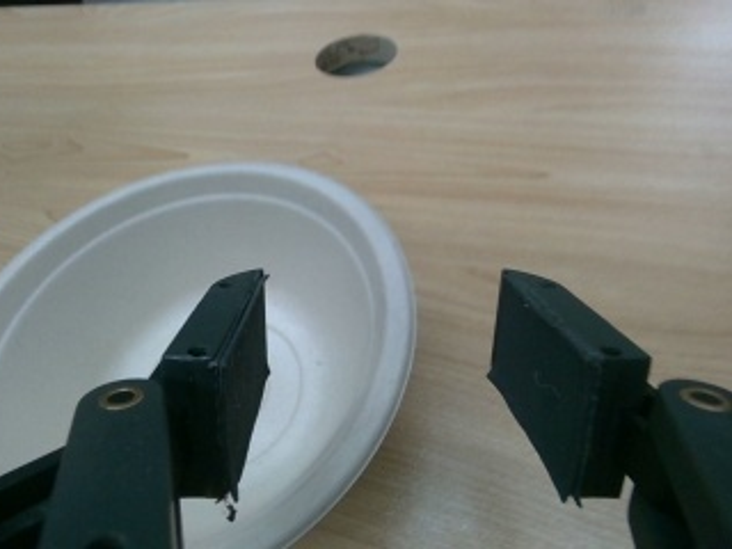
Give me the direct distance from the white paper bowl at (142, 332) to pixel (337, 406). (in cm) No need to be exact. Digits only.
8
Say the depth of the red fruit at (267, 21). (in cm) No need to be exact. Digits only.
not in view
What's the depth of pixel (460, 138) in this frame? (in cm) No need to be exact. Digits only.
24
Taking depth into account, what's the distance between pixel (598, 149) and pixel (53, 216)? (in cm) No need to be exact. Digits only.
26
